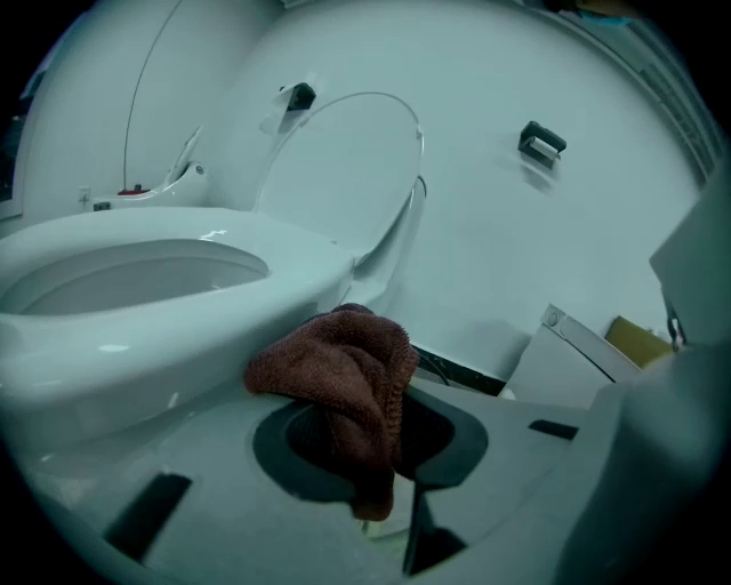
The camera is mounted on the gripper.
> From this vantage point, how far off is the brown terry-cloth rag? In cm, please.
8.5 centimetres
